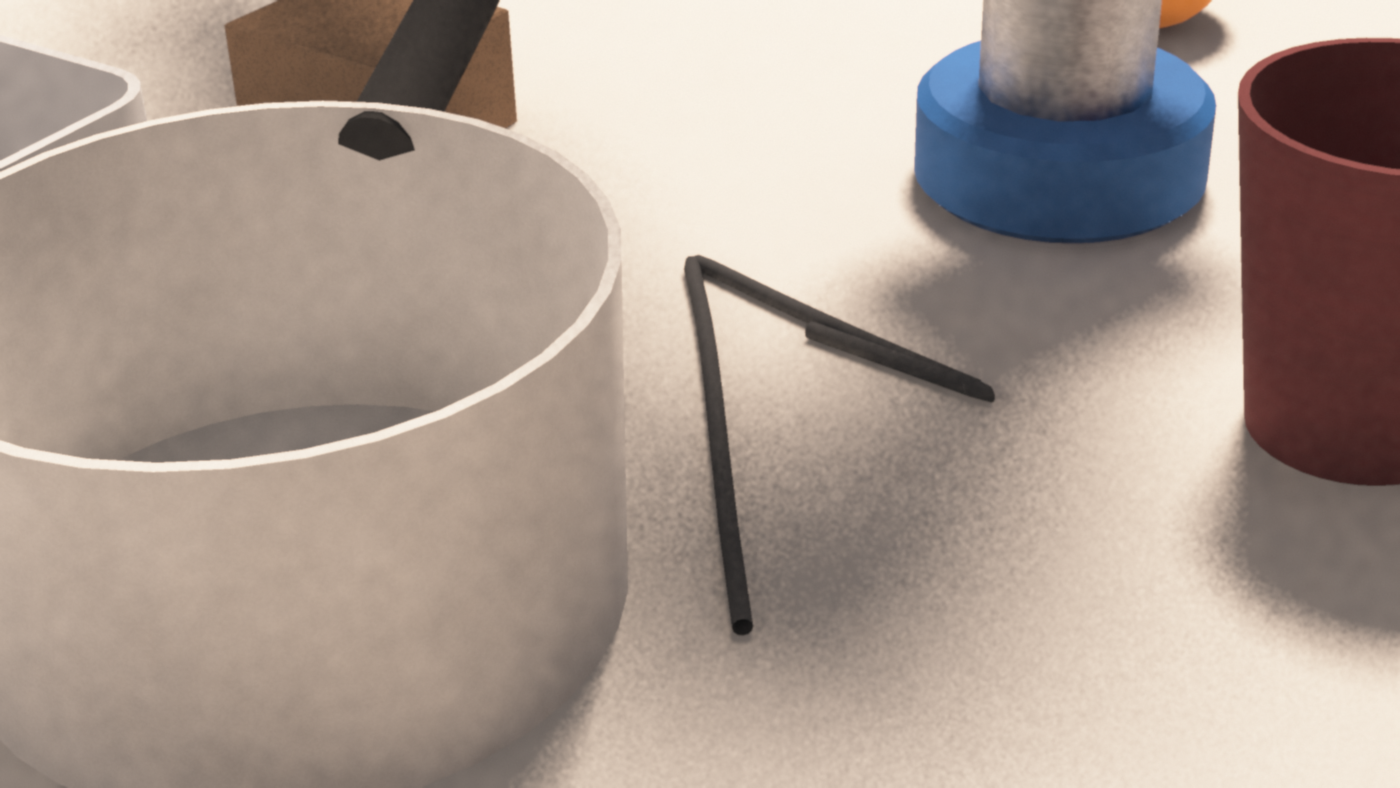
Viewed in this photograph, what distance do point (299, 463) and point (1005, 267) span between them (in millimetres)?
309

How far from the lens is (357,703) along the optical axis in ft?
1.484

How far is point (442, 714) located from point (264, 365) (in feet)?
0.526

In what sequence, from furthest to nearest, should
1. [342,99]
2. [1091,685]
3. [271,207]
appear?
[342,99]
[271,207]
[1091,685]

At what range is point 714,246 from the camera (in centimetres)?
68.0

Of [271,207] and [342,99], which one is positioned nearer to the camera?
[271,207]

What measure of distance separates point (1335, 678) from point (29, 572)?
0.295 metres

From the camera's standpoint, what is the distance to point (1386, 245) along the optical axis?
51.3 centimetres

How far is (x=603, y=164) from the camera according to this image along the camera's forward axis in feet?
2.401

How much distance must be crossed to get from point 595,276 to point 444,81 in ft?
0.295

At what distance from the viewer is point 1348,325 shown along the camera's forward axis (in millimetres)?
531

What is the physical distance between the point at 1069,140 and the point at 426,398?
0.717 feet

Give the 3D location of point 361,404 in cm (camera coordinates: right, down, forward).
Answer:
(-9.6, 0.3, 59.9)

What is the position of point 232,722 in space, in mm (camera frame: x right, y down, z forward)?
(-99, 70, 449)

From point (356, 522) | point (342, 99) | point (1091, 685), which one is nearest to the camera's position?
point (356, 522)

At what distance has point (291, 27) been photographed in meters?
0.728

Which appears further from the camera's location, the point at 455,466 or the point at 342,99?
the point at 342,99

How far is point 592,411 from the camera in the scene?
0.468 metres

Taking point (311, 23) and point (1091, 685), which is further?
point (311, 23)

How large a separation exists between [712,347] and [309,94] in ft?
0.634

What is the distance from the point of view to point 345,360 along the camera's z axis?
59.2 cm

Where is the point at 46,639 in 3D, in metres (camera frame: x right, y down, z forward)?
(-0.138, 0.052, 0.447)

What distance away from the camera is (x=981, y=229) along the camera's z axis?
68.6cm
